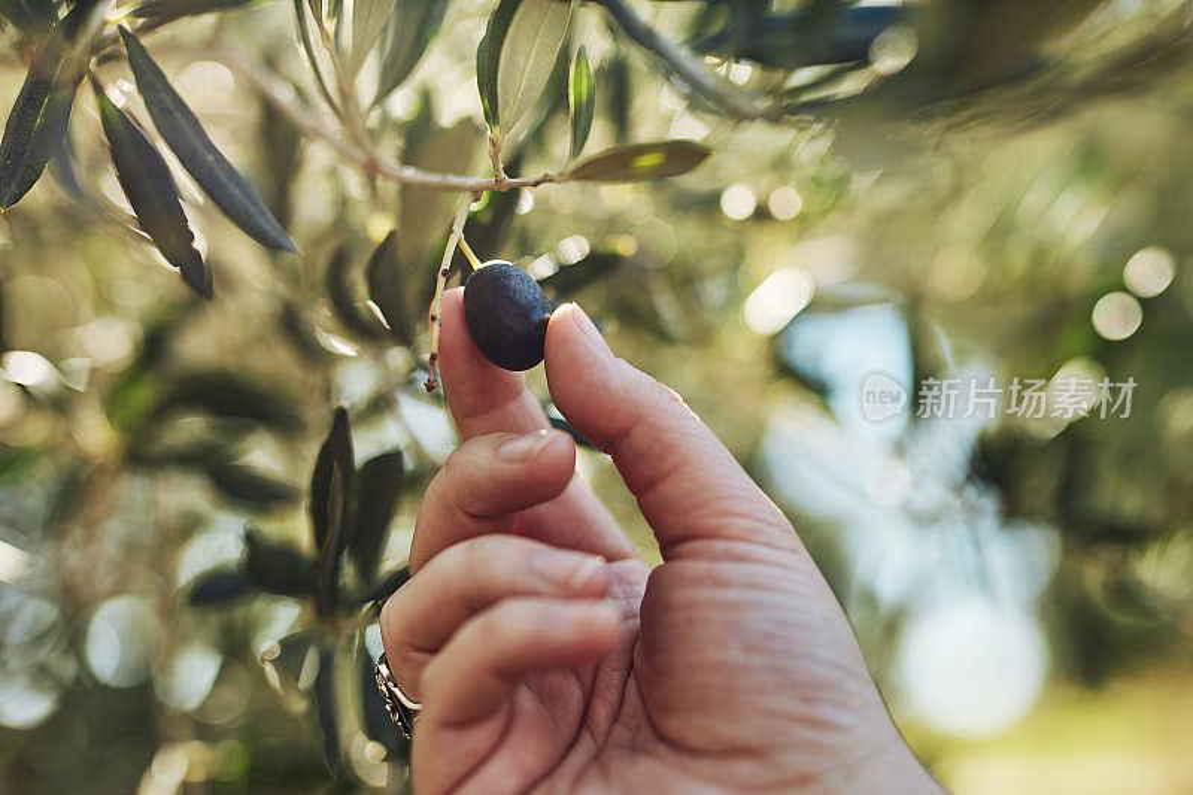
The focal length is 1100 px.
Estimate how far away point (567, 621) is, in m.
0.170
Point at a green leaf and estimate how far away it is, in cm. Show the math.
Pixel: (203, 152)
Edges: (120, 30), (290, 251)
Apparent size = sqrt((290 - 120)**2 + (251 - 30)**2) = 279 px
Real size ~ 5.0 cm
Depth = focal length * real size / apparent size = 1100 * 5.0 / 279 = 19.7 cm
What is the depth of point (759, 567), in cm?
21.1
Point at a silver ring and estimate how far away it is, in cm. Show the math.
Pixel: (395, 698)
Edges: (378, 658), (412, 733)
Apparent size = sqrt((412 - 378)**2 + (733 - 658)**2) = 82 px
Real size ~ 1.7 cm
Depth = focal length * real size / apparent size = 1100 * 1.7 / 82 = 22.8 cm
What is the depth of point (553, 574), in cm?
17.7
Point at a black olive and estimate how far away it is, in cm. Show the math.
Pixel: (506, 315)
Edges: (488, 263), (525, 369)
Apparent size = sqrt((525 - 488)**2 + (369 - 263)**2) = 112 px
Real size ~ 2.0 cm
Depth = focal length * real size / apparent size = 1100 * 2.0 / 112 = 19.6 cm
